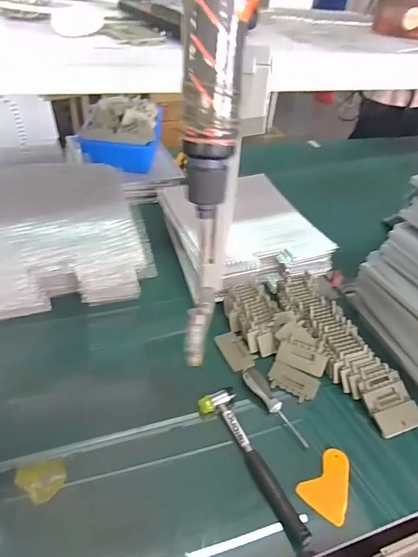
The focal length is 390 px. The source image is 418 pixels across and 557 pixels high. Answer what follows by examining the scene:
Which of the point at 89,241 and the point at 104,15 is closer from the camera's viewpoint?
the point at 104,15

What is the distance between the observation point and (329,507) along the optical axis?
0.522 metres

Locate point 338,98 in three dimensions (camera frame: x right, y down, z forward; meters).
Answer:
(0.541, -0.749, 1.687)

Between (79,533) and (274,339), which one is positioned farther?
(79,533)

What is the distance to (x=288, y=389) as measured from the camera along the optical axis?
0.658 metres

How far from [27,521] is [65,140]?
123.5 cm

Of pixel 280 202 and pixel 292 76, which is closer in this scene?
pixel 280 202

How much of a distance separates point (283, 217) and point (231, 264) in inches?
10.03

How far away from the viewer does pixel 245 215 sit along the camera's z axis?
0.983m

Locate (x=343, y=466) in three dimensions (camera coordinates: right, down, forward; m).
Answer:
(0.203, 0.283, 0.568)

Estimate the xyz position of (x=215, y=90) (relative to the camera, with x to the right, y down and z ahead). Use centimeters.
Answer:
(0.4, -10.8, 23.3)

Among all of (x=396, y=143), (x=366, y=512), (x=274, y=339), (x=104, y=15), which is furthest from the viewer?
(x=396, y=143)

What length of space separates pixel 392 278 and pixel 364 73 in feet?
4.913

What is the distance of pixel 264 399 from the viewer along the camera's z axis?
62.9cm

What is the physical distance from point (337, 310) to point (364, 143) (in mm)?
1179

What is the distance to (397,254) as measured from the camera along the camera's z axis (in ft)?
2.160

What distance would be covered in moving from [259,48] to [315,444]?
95.1 cm

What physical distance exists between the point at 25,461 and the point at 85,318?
43.5cm

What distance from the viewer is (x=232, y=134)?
0.245 metres

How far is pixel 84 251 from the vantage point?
2.018 ft

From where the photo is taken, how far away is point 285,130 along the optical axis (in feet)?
6.046

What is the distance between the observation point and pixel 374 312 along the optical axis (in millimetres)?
734

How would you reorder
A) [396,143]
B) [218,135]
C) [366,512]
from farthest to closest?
[396,143] → [366,512] → [218,135]
